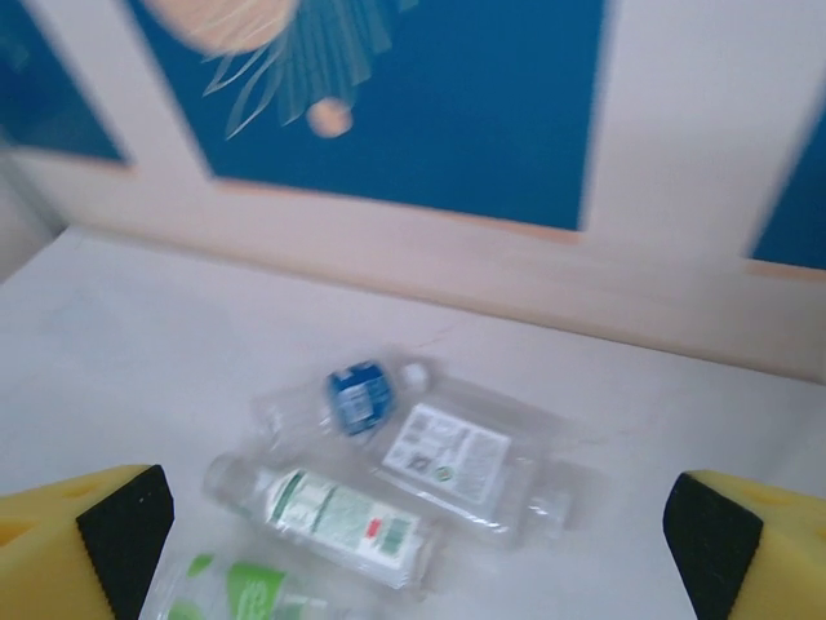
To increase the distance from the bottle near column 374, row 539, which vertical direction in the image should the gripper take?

up

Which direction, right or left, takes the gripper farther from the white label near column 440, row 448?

left

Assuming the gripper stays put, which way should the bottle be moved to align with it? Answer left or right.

right

